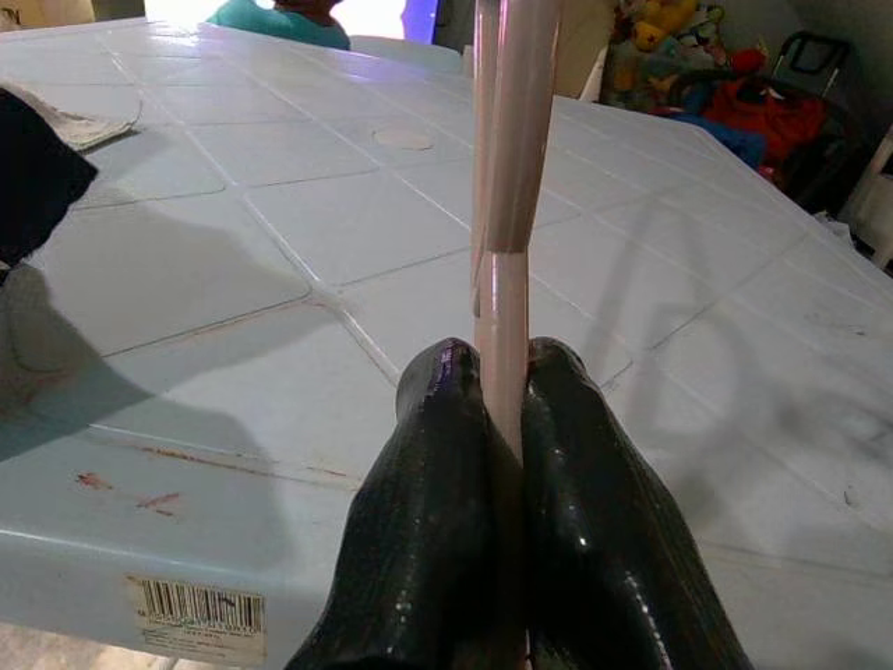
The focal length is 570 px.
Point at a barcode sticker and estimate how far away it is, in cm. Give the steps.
Position in the image: (196, 606)
Edges: (137, 612), (265, 633)
Size in pixels = √((265 − 137)² + (633 − 612)²) = 130 px
Real size ≈ 3.1 cm
Depth = focal length × real size / size in pixels = 570 × 3.1 / 130 = 13.6 cm
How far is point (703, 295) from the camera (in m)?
0.328
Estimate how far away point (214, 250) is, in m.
0.250
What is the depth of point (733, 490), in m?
0.197
